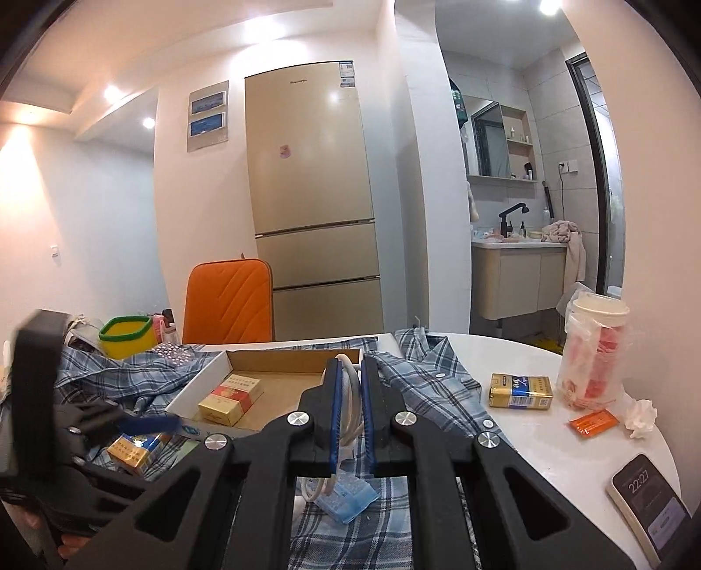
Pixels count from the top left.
Which one's nearer, the spot at pixel (461, 371) or the plaid shirt at (421, 382)? Answer: The plaid shirt at (421, 382)
I want to know how far the red-gold pack at (228, 397) is from the camera. Answer: 322 millimetres
Which object, the spot at pixel (500, 295) or the spot at pixel (505, 231), has more distance to the camera? Answer: The spot at pixel (505, 231)
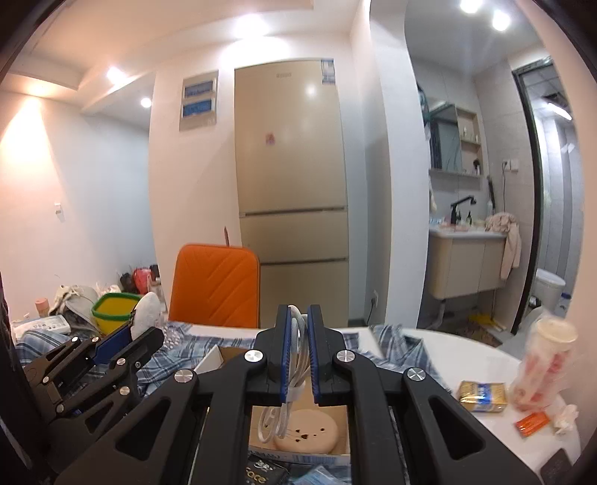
Which one's nearer, the spot at pixel (424, 144) or the spot at pixel (226, 237)? Answer: The spot at pixel (424, 144)
I want to know how far the spot at pixel (320, 333) is from the camera. Answer: 93 millimetres
Which object, the spot at pixel (117, 178) or the spot at pixel (346, 427), has more distance to the camera? Answer: The spot at pixel (117, 178)
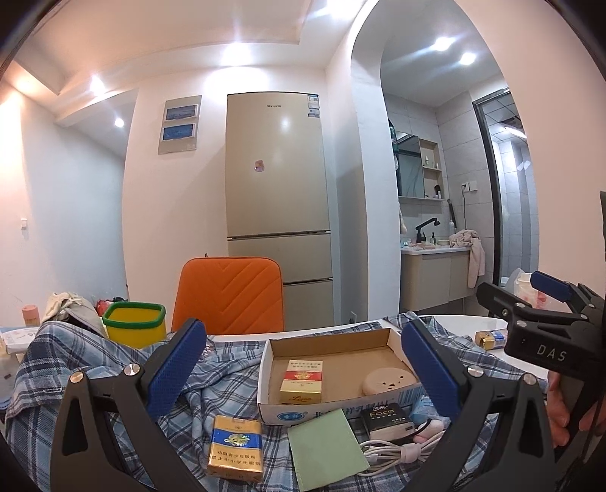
Which one's nearer, the blue-and-gold cigarette pack at (235, 446) or the spot at pixel (456, 117)? Answer: The blue-and-gold cigarette pack at (235, 446)
I want to know how far the orange chair at (231, 295) is from the camera. Answer: 610 millimetres
Which object, the open cardboard box at (333, 340) or the blue plaid shirt at (227, 382), has more distance to the camera? Answer: The open cardboard box
